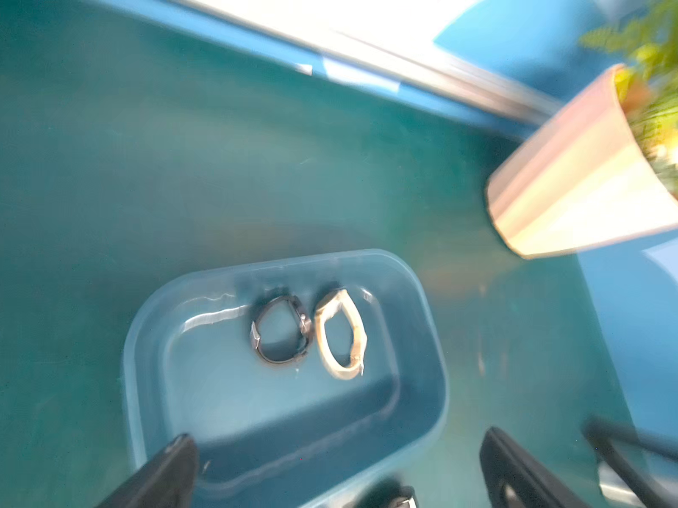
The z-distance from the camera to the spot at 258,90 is 0.330 meters.
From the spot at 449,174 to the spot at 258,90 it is 0.290 meters.
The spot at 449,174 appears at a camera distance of 0.441 meters.
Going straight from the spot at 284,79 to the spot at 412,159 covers 0.194 meters.
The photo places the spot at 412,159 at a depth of 0.411 meters.
